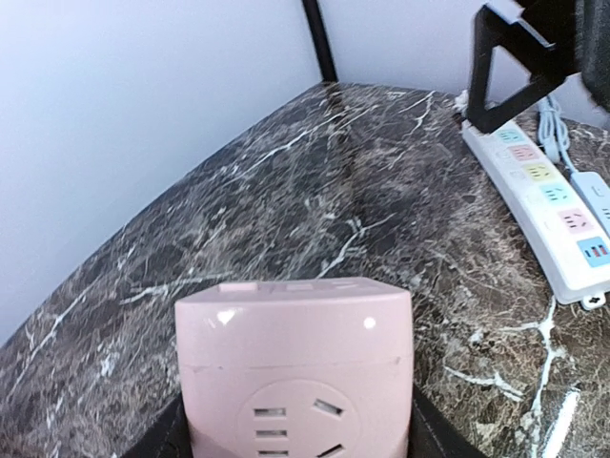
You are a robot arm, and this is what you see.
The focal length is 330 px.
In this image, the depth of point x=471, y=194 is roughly 0.35 m.
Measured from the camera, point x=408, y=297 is 0.07 m away.
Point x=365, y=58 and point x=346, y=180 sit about 0.46 m from each other.
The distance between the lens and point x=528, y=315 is 0.23 m.
